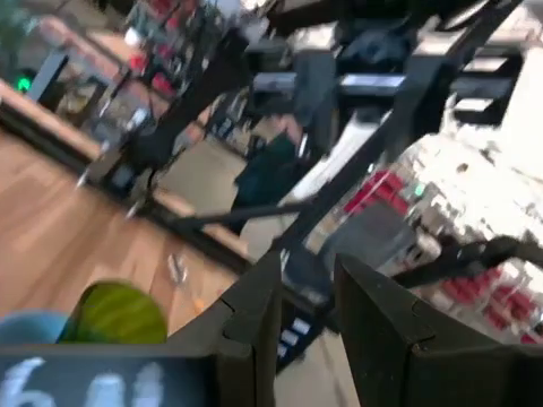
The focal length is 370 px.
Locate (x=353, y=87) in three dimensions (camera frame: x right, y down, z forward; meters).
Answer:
(0.059, -0.083, 0.263)

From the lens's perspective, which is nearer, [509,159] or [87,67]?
[87,67]

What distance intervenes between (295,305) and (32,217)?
0.59 metres

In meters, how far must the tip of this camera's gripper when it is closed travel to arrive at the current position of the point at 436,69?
0.18

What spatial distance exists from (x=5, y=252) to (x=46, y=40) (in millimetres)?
1399

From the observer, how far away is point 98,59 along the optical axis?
1573mm

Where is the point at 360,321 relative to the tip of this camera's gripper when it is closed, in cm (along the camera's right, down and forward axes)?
(0.7, 0.6, -2.9)

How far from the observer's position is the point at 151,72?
1799 mm

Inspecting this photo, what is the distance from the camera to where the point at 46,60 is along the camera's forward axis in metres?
1.56

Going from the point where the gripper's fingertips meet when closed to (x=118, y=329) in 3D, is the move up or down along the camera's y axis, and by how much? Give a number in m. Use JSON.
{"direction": "down", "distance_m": 0.095}

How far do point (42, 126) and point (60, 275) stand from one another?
395 mm

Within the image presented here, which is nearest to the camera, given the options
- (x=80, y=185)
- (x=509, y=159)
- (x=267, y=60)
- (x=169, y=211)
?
(x=267, y=60)

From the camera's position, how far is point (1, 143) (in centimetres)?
62.7

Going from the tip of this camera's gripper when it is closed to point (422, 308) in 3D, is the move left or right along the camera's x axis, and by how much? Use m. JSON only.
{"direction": "right", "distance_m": 0.017}

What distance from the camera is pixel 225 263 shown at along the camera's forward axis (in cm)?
83.6

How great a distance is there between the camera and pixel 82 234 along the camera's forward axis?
1.917 ft

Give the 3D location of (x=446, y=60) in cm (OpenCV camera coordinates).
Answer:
(11.0, -9.0, 22.7)

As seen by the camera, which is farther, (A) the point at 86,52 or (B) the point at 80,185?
(A) the point at 86,52

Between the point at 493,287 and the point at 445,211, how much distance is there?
3.347ft

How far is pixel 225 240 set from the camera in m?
0.92

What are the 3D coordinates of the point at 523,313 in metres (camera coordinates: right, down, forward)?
(2.503, 1.097, 3.551)

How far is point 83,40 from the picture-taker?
1.55 m

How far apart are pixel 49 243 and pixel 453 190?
4.49m

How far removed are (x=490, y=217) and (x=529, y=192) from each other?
50.3 cm

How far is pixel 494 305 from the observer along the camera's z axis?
12.000 ft

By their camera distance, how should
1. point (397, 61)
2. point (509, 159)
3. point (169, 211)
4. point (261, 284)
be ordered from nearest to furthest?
point (261, 284) < point (397, 61) < point (169, 211) < point (509, 159)

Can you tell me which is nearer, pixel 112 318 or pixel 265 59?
pixel 265 59
